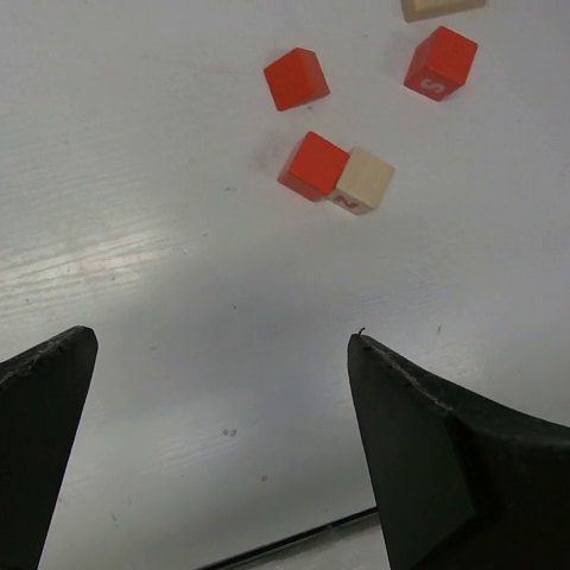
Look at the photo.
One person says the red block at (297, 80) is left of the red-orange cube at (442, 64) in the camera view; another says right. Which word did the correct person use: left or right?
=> Left.
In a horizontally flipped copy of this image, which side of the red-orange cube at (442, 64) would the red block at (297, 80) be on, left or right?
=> Right.
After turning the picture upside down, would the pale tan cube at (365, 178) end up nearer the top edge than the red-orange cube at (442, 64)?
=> Yes.
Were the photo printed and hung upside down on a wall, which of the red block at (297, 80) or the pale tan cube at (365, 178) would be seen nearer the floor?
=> The red block.
